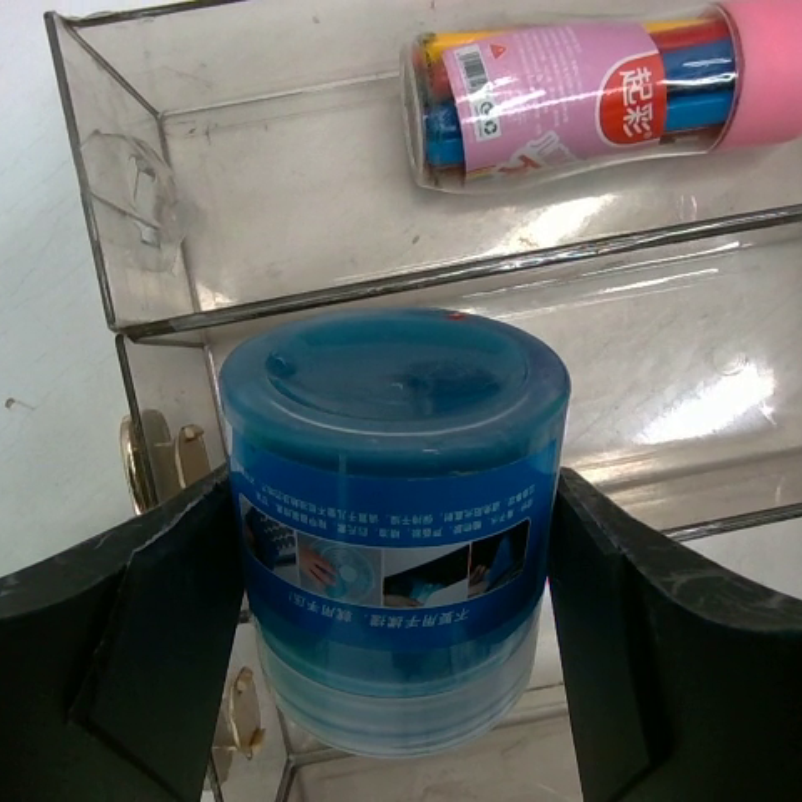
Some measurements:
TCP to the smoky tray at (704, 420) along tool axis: 6.5 cm
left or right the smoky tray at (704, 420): right
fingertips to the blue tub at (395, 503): 5.1 cm
